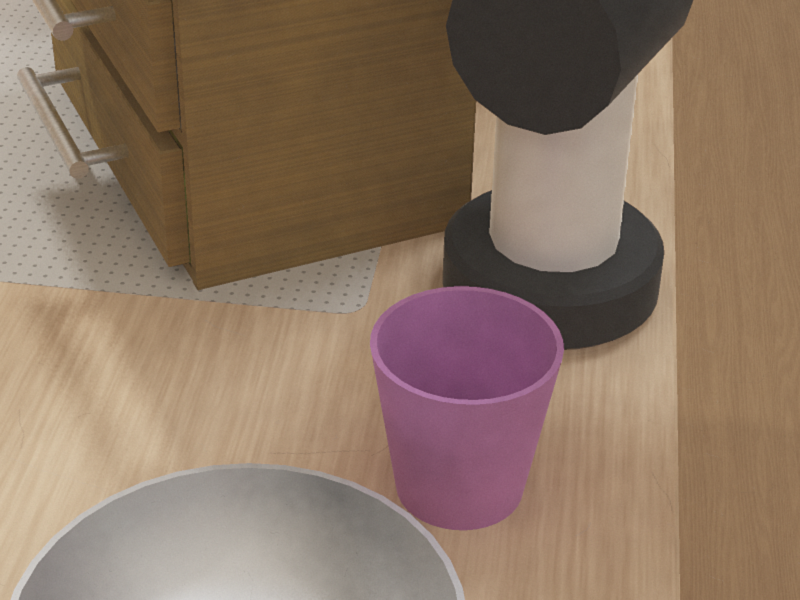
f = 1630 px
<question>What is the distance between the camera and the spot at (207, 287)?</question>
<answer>0.887 metres.</answer>
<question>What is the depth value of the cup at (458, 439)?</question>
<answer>0.695 metres.</answer>
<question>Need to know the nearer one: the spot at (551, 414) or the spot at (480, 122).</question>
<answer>The spot at (551, 414).</answer>
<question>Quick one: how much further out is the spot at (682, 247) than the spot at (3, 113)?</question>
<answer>1.029 metres.</answer>
